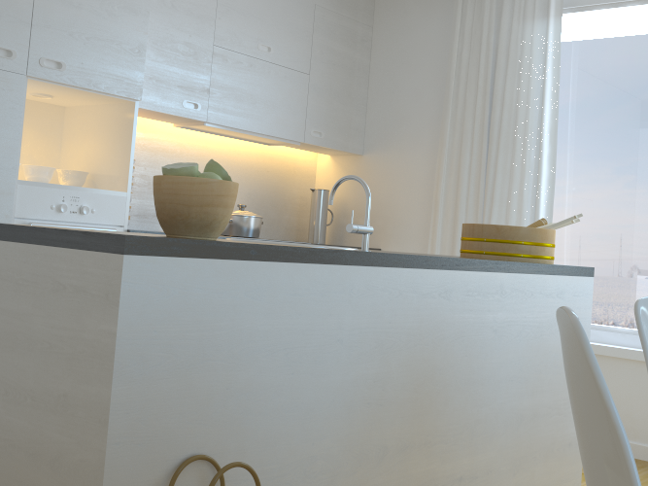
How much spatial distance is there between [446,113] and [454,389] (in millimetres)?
2737

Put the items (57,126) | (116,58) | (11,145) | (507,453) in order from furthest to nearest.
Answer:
(57,126) → (116,58) → (11,145) → (507,453)

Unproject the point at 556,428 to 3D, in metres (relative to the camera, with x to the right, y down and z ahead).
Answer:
(0.89, 0.71, 3.35)

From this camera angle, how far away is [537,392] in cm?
321

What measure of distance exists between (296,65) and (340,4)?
0.59 metres

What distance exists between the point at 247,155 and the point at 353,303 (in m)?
3.17

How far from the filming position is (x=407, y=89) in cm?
543

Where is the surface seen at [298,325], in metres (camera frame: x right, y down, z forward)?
(-0.06, 0.20, 2.13)

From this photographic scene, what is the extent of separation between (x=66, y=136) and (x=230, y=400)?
2698 millimetres

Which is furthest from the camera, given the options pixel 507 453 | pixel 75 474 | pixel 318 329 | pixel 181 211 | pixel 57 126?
pixel 57 126

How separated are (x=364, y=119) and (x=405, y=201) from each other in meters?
0.64

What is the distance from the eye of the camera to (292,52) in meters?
5.03

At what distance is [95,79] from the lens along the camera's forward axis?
3.74m

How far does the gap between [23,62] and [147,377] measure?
215 centimetres

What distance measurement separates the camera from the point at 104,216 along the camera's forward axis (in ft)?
12.6

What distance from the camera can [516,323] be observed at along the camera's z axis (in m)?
3.05

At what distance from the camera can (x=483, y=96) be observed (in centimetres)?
501

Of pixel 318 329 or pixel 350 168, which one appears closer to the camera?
pixel 318 329

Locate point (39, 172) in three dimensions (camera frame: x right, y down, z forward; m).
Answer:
(-1.29, -0.32, 3.86)

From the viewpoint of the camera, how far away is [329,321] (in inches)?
87.7

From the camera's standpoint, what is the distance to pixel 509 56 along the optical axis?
4.89 meters

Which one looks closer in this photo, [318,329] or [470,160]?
[318,329]

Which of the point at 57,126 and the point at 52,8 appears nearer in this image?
the point at 52,8
